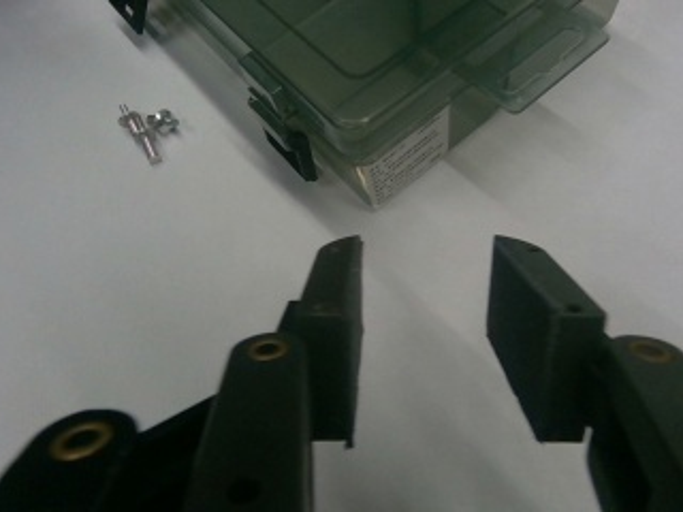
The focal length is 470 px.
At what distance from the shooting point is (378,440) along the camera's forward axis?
0.14 metres

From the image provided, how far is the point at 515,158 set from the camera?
0.533 feet

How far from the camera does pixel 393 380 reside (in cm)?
14.2

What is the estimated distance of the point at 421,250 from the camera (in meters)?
0.16

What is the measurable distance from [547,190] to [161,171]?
0.15 m

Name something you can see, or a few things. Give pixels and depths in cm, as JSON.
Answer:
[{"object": "screws", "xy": [139, 124], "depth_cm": 19.8}, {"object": "box", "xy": [400, 65], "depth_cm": 13.0}]

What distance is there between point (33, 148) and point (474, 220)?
0.620ft

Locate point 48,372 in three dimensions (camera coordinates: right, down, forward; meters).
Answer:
(-0.100, 0.040, 0.167)

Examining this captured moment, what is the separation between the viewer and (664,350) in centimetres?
6.4

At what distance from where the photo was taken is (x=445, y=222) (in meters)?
0.16

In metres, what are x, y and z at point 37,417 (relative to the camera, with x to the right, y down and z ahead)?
(-0.100, 0.053, 0.162)

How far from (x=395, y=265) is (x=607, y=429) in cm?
9.8

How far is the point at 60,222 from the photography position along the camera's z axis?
0.19m

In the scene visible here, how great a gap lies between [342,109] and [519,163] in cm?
7.3

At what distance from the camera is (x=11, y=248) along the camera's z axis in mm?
191

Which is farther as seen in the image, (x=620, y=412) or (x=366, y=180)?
(x=366, y=180)

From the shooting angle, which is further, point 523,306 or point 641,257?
point 641,257

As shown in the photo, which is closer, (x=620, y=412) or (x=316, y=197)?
(x=620, y=412)
